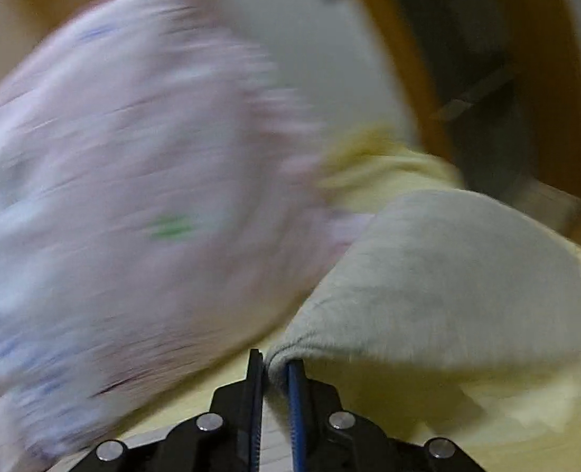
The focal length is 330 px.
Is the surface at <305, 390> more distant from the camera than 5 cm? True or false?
true

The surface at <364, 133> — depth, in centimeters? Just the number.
41.6

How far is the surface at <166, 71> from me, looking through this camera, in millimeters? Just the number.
219

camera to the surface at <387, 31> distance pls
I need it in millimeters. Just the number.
395

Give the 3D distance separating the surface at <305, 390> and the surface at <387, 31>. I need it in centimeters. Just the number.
48.7

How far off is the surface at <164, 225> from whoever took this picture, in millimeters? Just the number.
217

